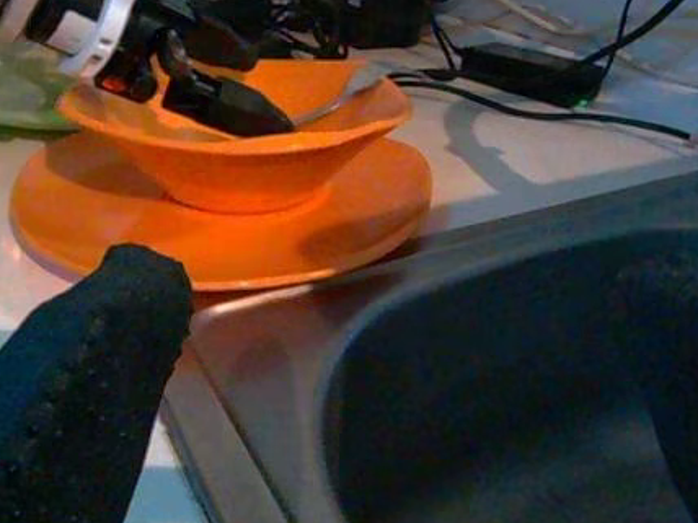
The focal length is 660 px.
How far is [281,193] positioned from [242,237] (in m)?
0.03

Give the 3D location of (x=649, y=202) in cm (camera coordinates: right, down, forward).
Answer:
(18.7, -3.6, 39.9)

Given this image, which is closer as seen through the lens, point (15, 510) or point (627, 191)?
point (15, 510)

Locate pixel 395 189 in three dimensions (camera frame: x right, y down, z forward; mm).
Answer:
(26, -39, 356)

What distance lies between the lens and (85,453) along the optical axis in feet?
0.23

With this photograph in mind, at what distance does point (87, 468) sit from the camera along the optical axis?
0.232 feet

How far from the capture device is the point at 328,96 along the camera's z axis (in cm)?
40.8

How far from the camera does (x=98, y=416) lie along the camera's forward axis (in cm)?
7.3

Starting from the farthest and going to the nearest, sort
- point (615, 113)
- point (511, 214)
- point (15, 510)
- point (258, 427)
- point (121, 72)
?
point (615, 113), point (511, 214), point (121, 72), point (258, 427), point (15, 510)

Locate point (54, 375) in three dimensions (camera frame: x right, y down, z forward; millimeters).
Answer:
(-29, 11, 67)

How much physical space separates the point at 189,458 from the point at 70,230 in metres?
0.15

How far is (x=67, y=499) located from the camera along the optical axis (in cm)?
6.7

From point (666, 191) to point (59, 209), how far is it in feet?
1.18

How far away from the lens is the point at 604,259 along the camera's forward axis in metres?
0.37

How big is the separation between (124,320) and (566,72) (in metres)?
0.55

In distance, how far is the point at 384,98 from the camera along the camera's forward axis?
37.2cm

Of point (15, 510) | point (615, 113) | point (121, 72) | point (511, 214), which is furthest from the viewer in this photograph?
point (615, 113)

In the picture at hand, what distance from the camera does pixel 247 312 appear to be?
0.915ft

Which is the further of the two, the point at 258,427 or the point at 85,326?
the point at 258,427

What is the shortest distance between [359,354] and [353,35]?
51.5cm

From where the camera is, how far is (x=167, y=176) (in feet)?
1.04

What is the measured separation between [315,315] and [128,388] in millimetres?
202

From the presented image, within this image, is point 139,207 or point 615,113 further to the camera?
point 615,113
